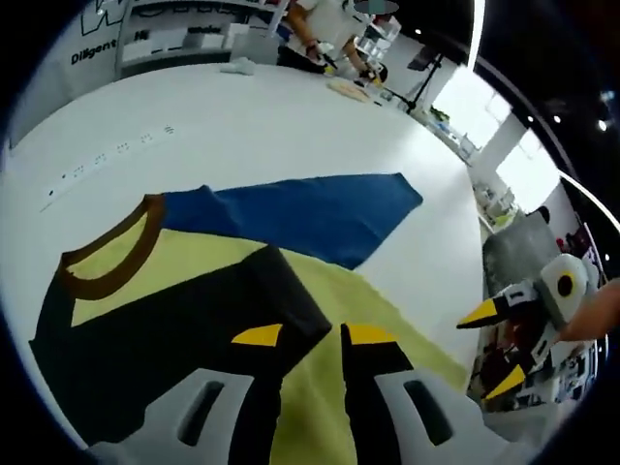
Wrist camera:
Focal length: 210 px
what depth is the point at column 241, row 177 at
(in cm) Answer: About 23.3 cm.
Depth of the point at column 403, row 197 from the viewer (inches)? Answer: About 14.2 in.
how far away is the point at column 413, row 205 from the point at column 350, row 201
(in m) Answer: About 0.157 m.
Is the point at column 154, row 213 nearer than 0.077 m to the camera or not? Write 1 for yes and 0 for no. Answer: 0
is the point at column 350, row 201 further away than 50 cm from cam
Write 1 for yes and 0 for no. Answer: 0
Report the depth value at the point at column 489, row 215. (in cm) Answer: About 373.6 cm.
